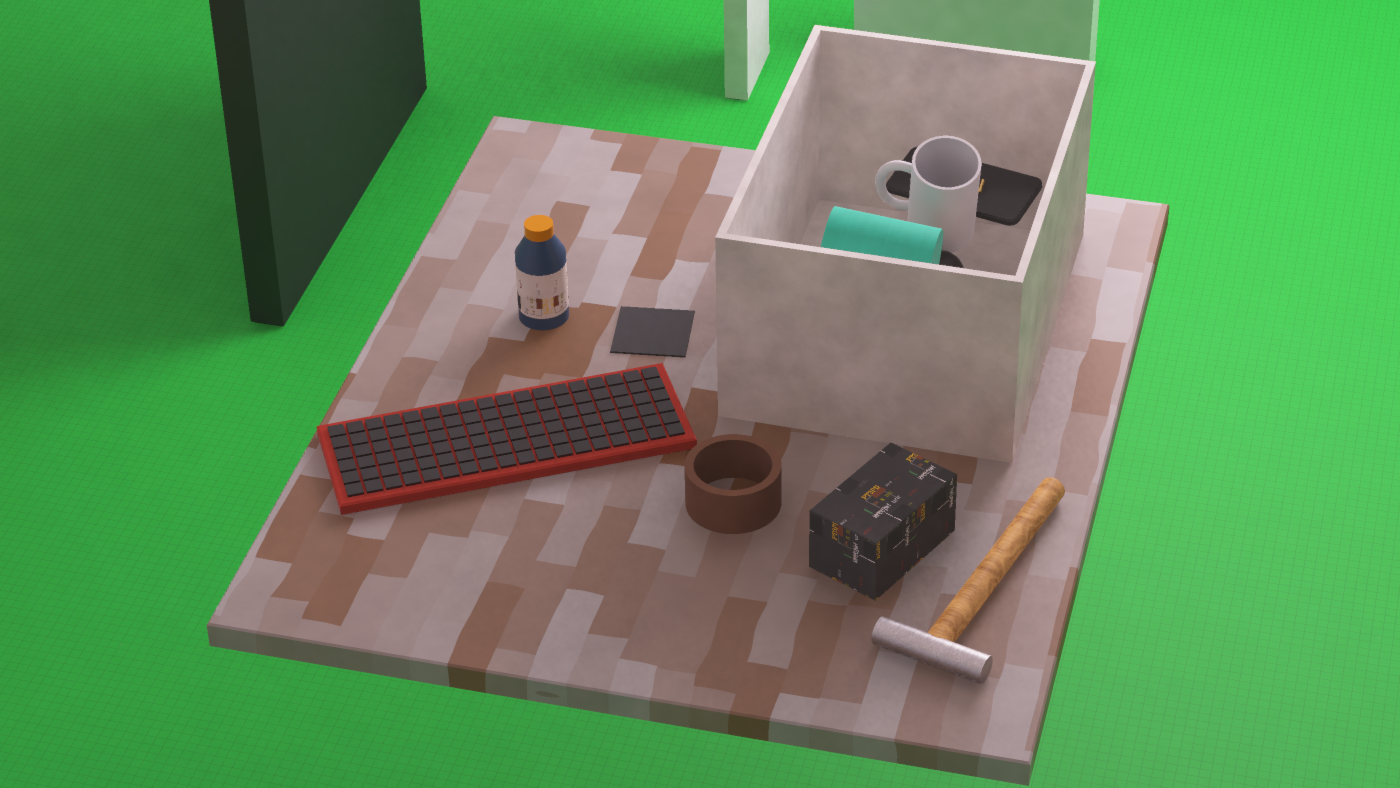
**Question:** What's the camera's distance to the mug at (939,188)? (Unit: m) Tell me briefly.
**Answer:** Approximately 3.17 meters.

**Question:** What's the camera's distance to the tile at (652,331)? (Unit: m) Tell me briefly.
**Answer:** Approximately 3.28 meters.

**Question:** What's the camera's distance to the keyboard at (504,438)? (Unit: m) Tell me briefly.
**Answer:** Approximately 3.12 meters.

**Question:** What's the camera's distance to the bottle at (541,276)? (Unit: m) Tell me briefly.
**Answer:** Approximately 3.24 meters.

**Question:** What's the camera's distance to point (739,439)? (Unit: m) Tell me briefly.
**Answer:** Approximately 3.06 meters.

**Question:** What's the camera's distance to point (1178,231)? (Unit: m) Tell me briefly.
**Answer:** Approximately 4.52 meters.

